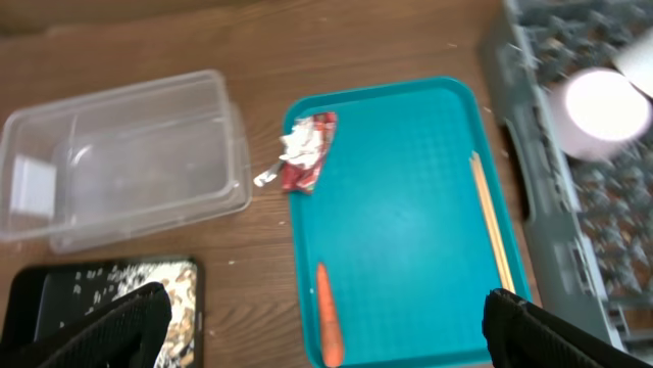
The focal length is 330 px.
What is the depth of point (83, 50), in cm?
61.8
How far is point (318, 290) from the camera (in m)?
0.451
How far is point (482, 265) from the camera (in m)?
0.456
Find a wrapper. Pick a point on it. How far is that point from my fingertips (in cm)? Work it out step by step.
Where the fingertips would meet: at (324, 302), depth: about 9.5 cm
Wrapper: at (305, 154), depth: about 49.4 cm
Forward = object depth - fingertip depth = 49.4 - 9.5 = 39.9 cm
Right of the fingertips: about -3.2 cm
Down from the fingertips: about -7.9 cm
Straight-line distance = sqrt(forward^2 + right^2 + down^2) = sqrt(39.9^2 + (-3.2)^2 + (-7.9)^2) = 40.8 cm
